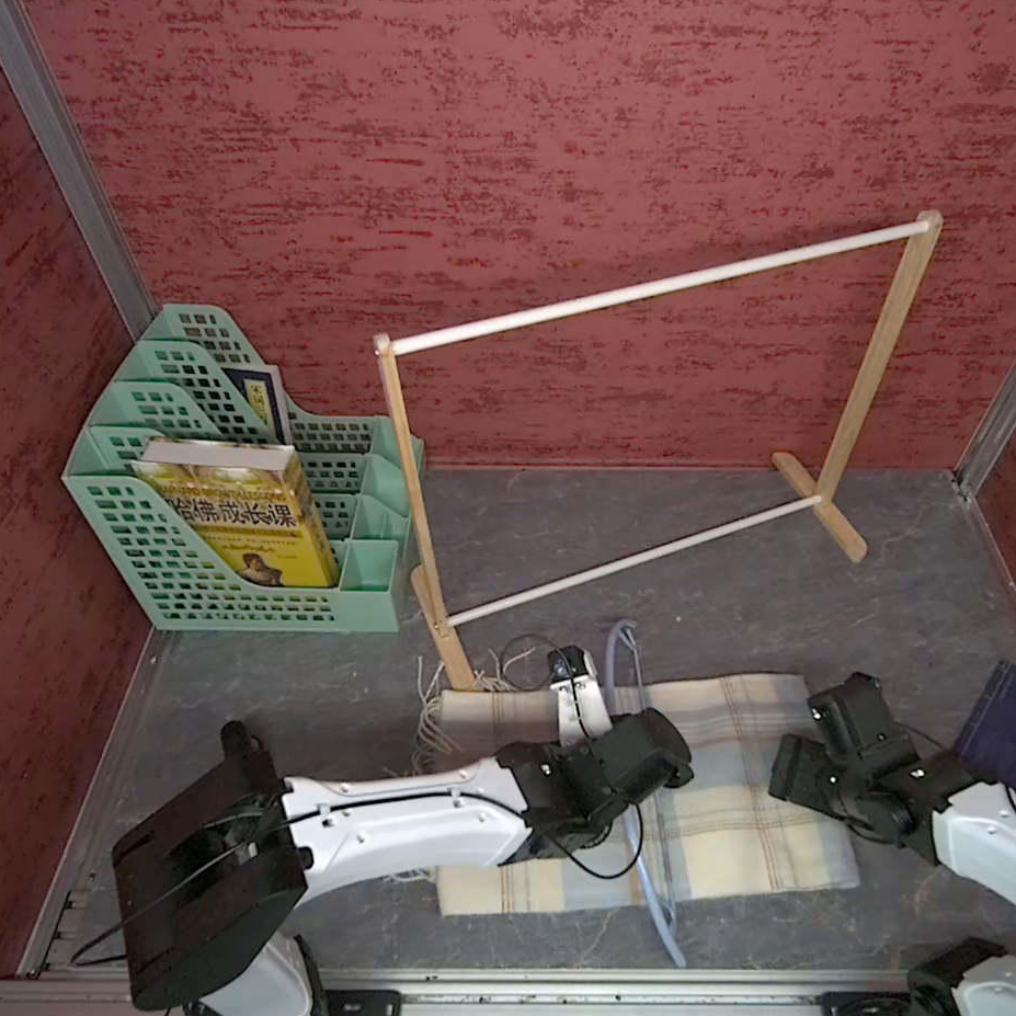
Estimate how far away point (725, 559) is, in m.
1.134
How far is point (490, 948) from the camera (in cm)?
80.7
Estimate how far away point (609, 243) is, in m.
0.977
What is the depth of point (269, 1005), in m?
0.597
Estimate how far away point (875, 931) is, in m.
0.824
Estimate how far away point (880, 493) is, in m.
1.209
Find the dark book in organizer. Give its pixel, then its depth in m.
(263, 384), 1.102 m
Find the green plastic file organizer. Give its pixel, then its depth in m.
(224, 506), 0.901 m
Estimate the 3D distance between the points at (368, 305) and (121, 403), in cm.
32.6
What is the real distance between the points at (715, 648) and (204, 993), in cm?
71.7
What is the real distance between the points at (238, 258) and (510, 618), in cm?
57.1
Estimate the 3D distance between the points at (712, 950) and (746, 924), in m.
0.046
